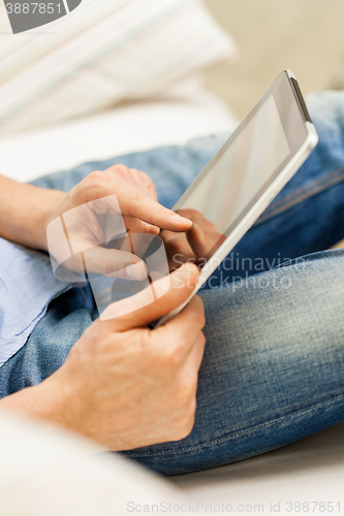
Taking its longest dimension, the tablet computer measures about 8.7 inches.
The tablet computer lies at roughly 16.7 inches from the camera.
